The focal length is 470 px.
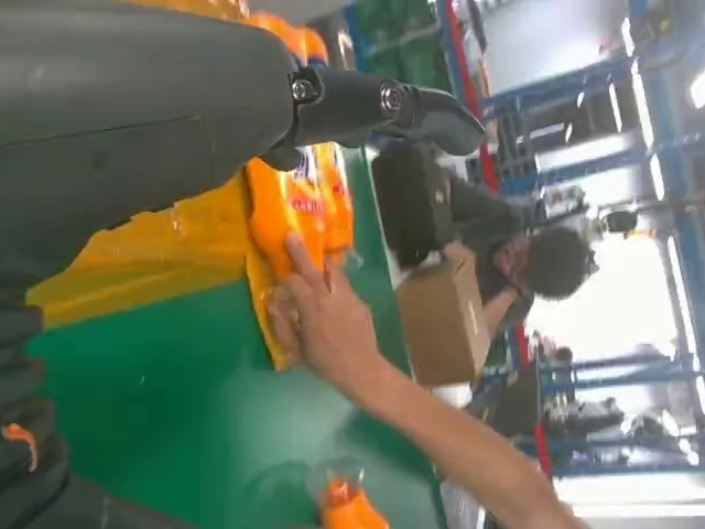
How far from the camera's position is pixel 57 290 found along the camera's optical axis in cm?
28.7

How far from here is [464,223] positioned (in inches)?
56.91

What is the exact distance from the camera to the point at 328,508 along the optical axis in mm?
460

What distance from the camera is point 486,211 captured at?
1.441m

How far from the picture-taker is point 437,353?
2.925 ft

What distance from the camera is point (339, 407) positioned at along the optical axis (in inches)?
23.52

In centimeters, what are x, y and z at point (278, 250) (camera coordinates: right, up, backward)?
(-7.3, 1.4, -47.0)

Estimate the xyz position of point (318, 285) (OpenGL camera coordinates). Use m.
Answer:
(-0.032, -0.021, -0.460)

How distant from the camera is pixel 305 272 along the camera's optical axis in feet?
1.510

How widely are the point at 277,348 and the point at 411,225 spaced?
0.506 meters

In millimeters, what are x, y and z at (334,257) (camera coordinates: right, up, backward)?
(-21, 9, -559)

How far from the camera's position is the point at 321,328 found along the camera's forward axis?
1.472ft

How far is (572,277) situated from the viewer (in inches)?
49.23
